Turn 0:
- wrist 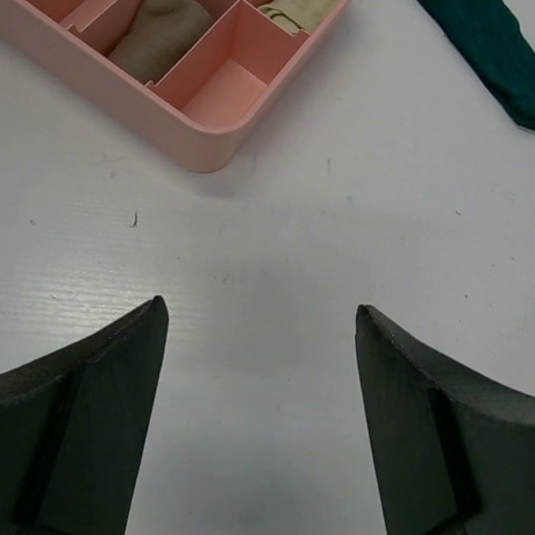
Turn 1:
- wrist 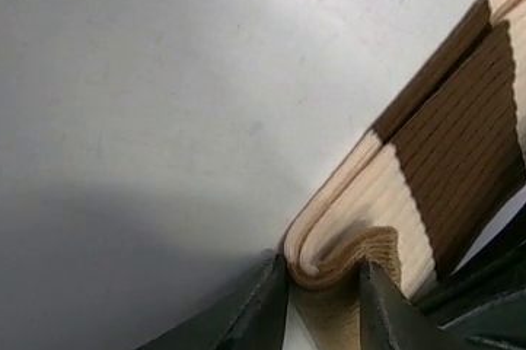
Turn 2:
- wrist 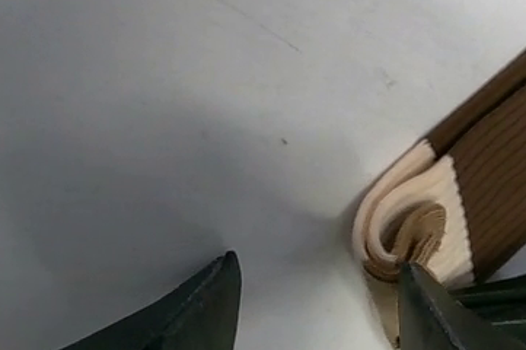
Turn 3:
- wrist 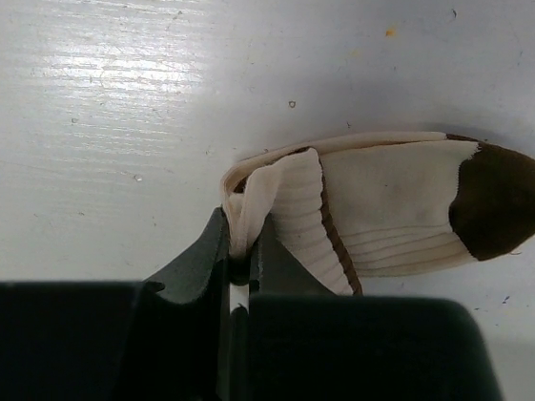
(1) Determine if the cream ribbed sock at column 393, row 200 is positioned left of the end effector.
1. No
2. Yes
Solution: 1
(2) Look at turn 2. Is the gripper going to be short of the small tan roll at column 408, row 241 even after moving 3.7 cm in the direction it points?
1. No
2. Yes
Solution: 1
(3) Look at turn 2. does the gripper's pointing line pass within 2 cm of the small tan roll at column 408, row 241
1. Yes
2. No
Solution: 2
